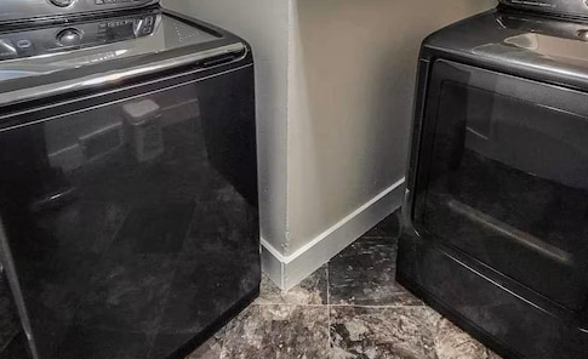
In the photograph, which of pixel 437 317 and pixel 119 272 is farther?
pixel 437 317

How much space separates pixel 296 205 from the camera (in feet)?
4.55

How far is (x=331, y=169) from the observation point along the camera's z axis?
146 cm

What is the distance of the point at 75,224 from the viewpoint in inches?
35.3

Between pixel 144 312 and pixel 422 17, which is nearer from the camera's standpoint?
pixel 144 312

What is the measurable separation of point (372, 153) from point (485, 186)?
1.81ft

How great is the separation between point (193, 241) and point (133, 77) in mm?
426

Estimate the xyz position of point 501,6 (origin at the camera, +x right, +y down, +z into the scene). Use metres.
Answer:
(0.59, -0.49, 1.29)

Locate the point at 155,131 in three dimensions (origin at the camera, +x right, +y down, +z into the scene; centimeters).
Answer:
(-27, -10, 94)

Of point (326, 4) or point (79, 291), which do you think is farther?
point (326, 4)

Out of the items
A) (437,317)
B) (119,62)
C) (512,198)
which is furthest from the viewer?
(437,317)

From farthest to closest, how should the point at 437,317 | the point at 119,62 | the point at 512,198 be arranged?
the point at 437,317 > the point at 512,198 > the point at 119,62

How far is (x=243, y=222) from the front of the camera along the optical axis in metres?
1.23

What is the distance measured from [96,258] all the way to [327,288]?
75 centimetres

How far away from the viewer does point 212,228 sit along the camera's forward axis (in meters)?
1.16

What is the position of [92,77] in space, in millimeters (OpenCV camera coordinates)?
(-349, -179, 837)

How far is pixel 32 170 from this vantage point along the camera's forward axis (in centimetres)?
81

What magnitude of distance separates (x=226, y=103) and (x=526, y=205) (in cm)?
73

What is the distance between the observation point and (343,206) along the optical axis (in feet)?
5.22

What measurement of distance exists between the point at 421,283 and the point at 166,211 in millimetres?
783

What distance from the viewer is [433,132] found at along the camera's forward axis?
1.18 meters

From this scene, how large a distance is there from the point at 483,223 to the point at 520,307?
22 cm

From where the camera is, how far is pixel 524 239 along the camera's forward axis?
1.08 metres
